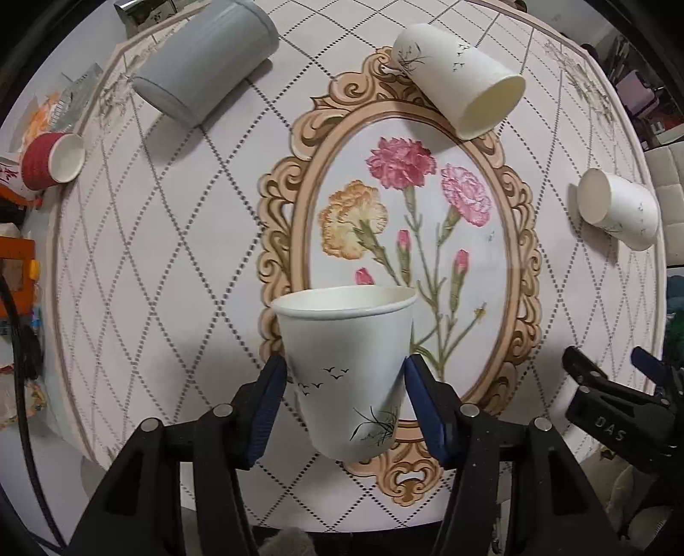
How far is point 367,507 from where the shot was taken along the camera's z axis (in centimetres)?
17.1

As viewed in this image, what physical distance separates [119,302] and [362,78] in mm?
287

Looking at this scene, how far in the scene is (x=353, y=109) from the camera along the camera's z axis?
0.546ft

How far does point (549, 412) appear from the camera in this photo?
0.554 feet

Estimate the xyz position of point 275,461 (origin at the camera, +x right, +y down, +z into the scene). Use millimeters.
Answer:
(-55, 137, 172)

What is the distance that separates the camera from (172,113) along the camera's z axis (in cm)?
13.6

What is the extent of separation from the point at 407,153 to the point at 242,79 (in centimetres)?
15.2

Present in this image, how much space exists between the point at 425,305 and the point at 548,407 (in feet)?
0.548

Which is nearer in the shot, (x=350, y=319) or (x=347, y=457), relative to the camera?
(x=350, y=319)

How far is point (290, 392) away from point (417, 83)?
247 millimetres

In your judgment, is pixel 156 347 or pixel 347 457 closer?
pixel 347 457

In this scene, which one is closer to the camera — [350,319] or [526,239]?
[350,319]

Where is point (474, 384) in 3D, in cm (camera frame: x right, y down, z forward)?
(9.7, 7.1, 16.9)

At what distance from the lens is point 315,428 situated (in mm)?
112

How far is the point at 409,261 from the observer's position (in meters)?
0.168

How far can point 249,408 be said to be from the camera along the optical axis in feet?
0.236

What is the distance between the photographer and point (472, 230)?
16.7 centimetres

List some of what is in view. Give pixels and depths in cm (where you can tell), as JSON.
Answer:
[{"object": "grey cup", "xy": [205, 75]}, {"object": "white paper cup", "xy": [348, 363], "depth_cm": 9.5}, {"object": "red ribbed cup", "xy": [51, 162]}]
